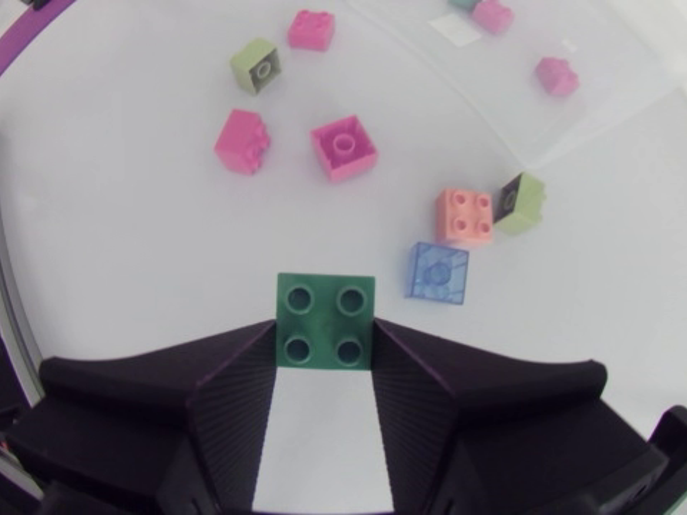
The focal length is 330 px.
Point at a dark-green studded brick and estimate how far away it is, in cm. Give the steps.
Position in the image: (325, 315)
Edges: (323, 367), (326, 275)
Apparent span = √((326 - 323)² + (367 - 275)²) = 92 px
Real span ≈ 2.9 cm
Depth = focal length × real span / apparent span = 330 × 2.9 / 92 = 10.4 cm
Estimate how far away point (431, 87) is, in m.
0.224
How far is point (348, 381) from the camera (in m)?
0.181
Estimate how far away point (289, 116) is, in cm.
22.0
